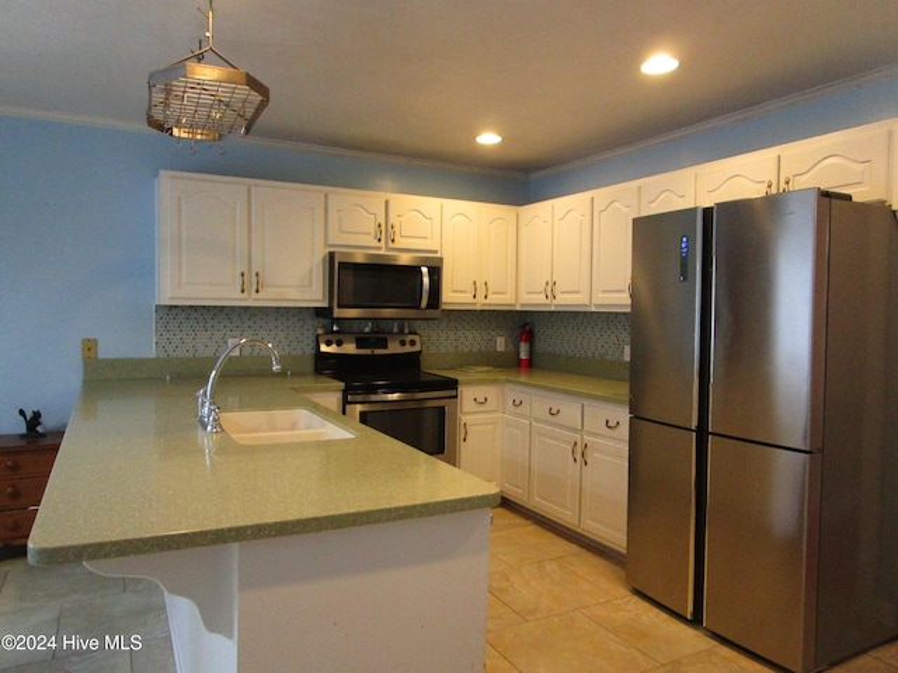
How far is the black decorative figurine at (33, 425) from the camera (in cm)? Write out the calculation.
Edges: (33, 409), (33, 438)
True size ≈ 15.2 cm
Size in pixels = 438 - 409 = 29 px
Focal length ≈ 620 px
Depth = focal length * true size / size in pixels = 620 * 15.2 / 29 = 325.0 cm
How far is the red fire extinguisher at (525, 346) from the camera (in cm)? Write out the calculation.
Edges: (526, 322), (523, 369)
True size ≈ 35.7 cm
Size in pixels = sqrt((526 - 523)^2 + (369 - 322)^2) = 47 px
Depth = focal length * true size / size in pixels = 620 * 35.7 / 47 = 470.9 cm
